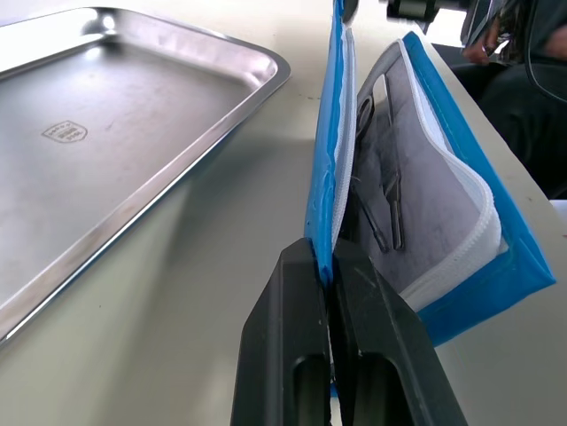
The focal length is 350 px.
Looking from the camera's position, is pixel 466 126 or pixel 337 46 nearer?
pixel 466 126

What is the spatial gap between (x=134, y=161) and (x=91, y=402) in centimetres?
14.0

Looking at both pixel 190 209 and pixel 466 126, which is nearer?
pixel 466 126

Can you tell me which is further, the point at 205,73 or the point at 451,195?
the point at 205,73

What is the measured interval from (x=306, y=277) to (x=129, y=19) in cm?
33.2

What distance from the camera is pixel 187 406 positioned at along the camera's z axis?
0.12 meters

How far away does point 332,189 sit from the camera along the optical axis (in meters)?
0.09

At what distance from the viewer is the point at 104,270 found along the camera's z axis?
154 mm

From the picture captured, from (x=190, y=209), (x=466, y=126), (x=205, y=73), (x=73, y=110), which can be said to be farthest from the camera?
(x=205, y=73)

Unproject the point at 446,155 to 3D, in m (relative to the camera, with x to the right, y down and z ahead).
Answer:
(0.050, -0.018, 0.105)

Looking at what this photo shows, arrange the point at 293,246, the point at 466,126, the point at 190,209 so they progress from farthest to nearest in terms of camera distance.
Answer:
the point at 190,209 → the point at 466,126 → the point at 293,246

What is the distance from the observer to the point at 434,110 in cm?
13.2

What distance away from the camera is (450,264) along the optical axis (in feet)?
0.28

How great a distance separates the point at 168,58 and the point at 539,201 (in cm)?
32.0

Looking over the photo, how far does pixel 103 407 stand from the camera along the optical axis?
0.12 meters

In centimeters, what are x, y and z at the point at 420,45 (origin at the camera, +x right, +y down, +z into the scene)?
(6.9, -8.4, 17.2)

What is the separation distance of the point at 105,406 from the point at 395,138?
5.76 inches

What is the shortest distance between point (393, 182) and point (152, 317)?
11.2 cm

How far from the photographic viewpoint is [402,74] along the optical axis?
155 millimetres

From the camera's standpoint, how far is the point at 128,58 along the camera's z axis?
0.31m

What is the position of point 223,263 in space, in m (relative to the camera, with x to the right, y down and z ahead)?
(-0.028, 0.023, 0.166)

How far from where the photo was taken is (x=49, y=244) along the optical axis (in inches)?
6.57

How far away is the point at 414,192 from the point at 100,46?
0.32m
